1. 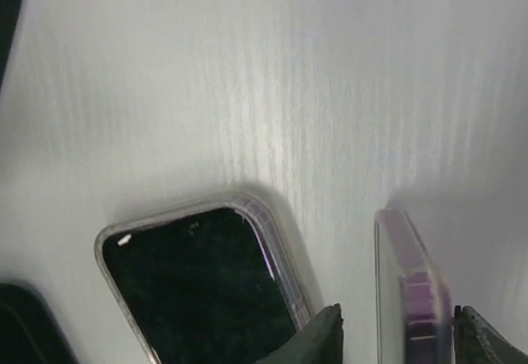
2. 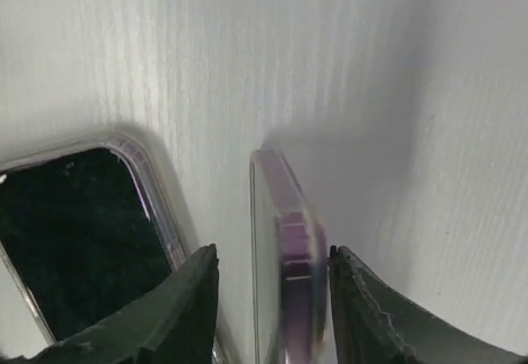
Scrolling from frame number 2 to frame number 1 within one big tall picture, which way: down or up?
Up
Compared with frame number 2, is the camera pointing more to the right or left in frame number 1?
Left
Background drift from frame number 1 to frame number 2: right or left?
Left
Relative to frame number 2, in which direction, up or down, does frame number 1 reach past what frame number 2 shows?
Up
